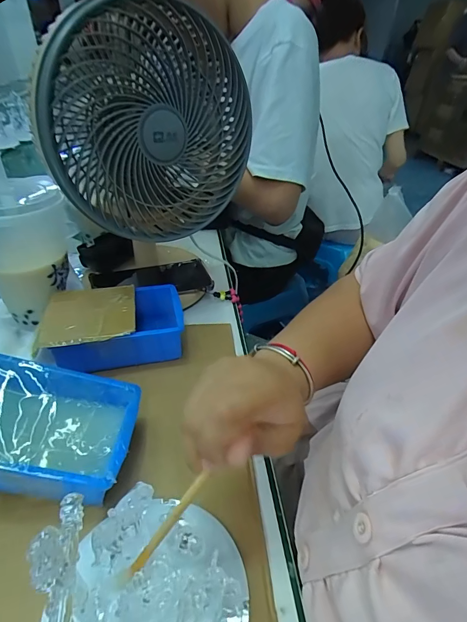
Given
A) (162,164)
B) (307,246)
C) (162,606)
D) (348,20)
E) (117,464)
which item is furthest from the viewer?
(348,20)

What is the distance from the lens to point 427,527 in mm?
167

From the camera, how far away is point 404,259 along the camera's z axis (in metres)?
0.29

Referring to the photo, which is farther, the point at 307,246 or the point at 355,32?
the point at 355,32

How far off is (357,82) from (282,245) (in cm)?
59.9

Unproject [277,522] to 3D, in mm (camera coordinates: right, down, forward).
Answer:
(36, 171, 286)

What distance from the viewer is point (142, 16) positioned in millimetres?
324

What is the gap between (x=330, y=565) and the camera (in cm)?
21.5

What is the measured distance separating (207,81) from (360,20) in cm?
110.0

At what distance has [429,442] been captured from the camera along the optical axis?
18.0 centimetres

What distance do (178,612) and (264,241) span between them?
0.74m

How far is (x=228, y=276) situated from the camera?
0.62 meters

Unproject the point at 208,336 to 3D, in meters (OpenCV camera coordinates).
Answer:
(-0.034, 0.035, 0.483)

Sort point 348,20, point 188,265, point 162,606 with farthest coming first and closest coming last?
point 348,20
point 188,265
point 162,606

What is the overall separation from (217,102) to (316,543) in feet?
1.34

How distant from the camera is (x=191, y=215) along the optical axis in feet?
1.38

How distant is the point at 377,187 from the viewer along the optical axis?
1222 mm

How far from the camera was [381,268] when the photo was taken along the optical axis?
12.80 inches

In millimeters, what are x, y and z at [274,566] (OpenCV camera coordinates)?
(31, 191, 265)

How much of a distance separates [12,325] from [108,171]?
9.81 inches

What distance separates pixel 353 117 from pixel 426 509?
118.4 centimetres

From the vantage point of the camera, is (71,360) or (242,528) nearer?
(242,528)

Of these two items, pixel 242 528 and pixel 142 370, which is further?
pixel 142 370
